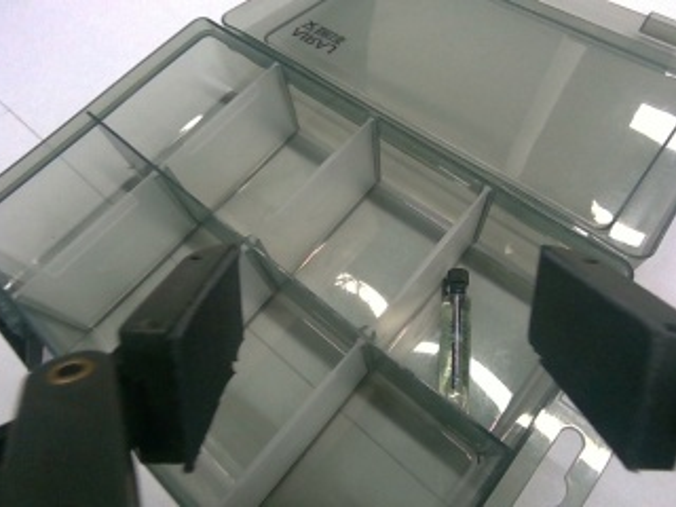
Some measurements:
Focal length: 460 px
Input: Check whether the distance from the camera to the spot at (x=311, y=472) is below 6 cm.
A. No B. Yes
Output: A. No
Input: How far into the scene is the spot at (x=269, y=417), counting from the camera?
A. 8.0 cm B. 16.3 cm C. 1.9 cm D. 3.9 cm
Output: B. 16.3 cm
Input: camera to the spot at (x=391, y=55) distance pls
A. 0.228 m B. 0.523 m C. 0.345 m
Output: A. 0.228 m
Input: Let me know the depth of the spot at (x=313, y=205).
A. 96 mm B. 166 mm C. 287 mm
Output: B. 166 mm
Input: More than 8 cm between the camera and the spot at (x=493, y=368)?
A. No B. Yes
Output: B. Yes
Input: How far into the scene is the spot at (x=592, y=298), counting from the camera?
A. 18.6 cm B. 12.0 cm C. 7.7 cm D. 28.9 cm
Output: C. 7.7 cm
